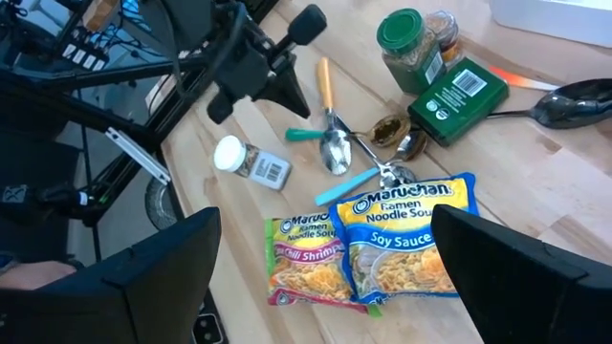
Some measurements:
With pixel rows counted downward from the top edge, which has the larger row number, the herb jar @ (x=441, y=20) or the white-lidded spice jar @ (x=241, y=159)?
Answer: the white-lidded spice jar
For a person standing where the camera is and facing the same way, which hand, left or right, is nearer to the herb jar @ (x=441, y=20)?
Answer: right
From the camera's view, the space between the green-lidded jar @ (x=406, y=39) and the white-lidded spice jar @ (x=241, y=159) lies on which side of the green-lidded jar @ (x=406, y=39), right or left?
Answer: left
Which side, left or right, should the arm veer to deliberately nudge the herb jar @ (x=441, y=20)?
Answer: right
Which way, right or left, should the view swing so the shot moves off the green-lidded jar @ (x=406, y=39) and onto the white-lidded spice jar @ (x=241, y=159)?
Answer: left
